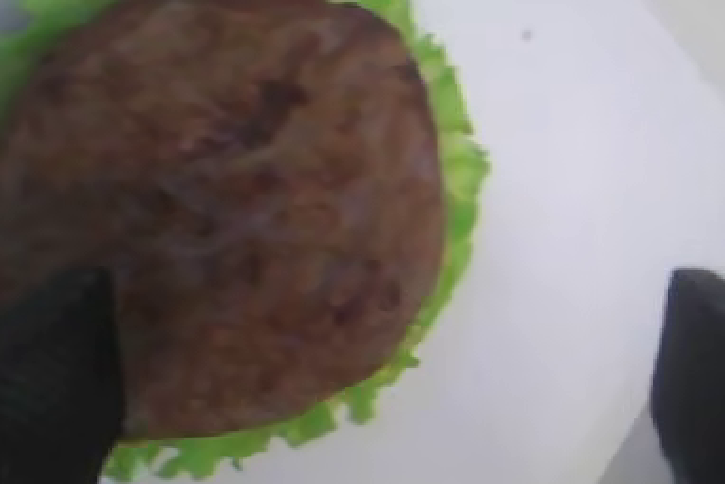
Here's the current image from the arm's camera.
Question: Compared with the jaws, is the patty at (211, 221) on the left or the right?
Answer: Should be left.

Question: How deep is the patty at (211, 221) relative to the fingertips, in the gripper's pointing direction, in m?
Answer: I'd say 0.041 m.

